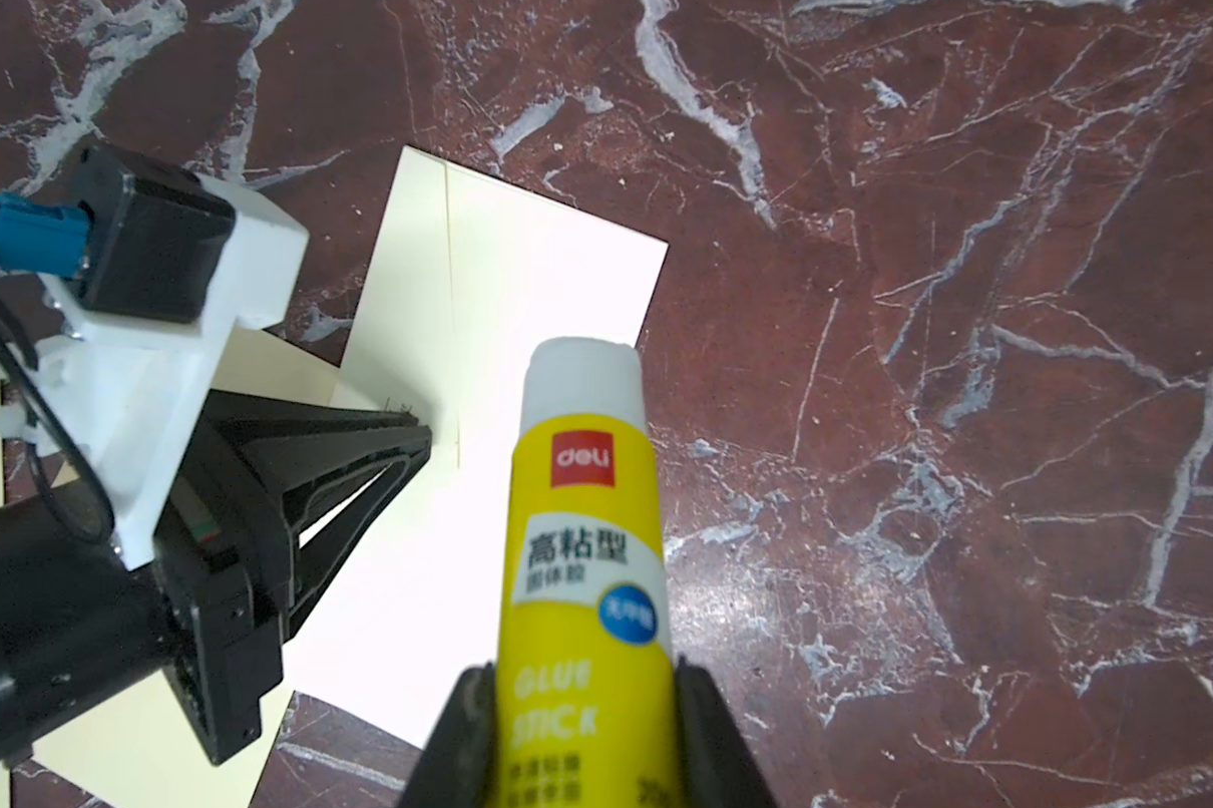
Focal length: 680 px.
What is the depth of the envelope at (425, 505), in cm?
27.4
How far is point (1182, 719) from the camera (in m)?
0.250
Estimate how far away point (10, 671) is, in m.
0.161
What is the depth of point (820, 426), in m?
0.259
